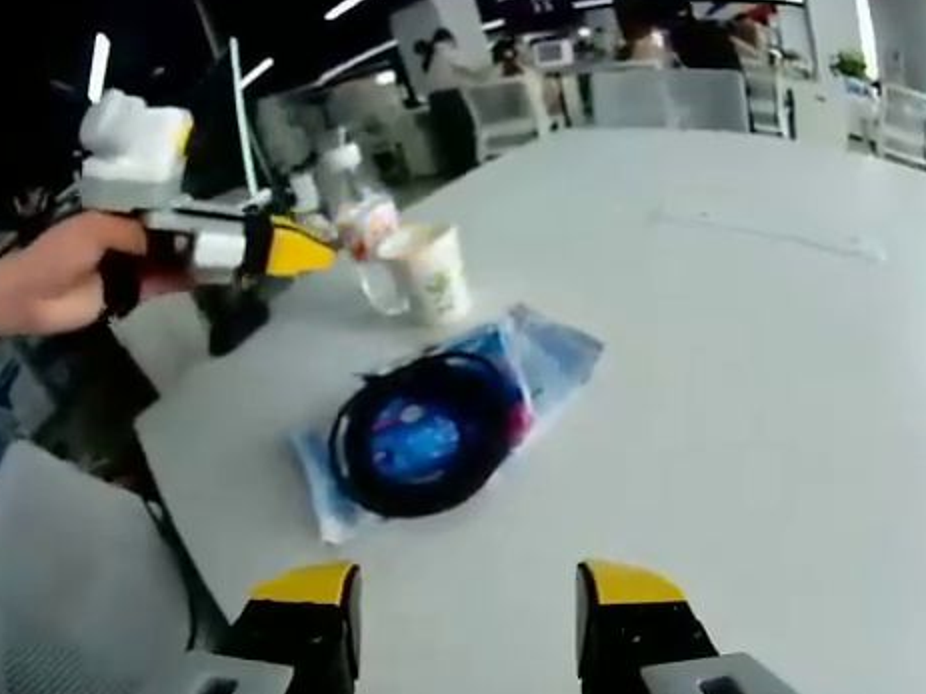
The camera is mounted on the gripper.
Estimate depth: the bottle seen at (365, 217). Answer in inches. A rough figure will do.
about 14in
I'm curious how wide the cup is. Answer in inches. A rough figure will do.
about 2in
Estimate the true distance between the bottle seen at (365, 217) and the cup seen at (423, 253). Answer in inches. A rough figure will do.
about 3in
